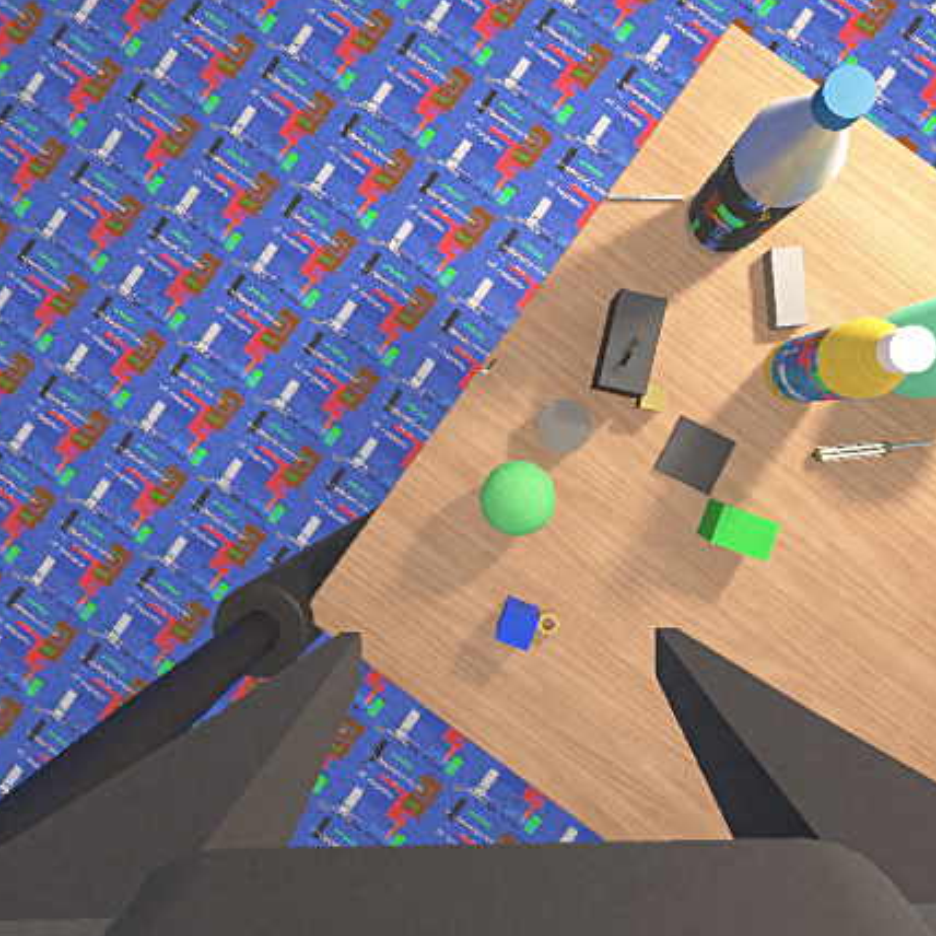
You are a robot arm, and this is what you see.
To face the cap head-on, the hand should translate 0.052 m right and 0.044 m up.
Moving straight along its axis, the tool tip reaches the level of the nut after 0.329 m.
Measured from the fingertips, pixel (495, 416) is 0.352 m away.
In this image, the nut sits on the gripper's right.
Straight-line range from the fingertips to the cube at (517, 624): 0.334 m.
Relative to the gripper's fingertips, the box at (624, 329) is positioned 0.101 m right, 0.128 m up and 0.299 m forward.
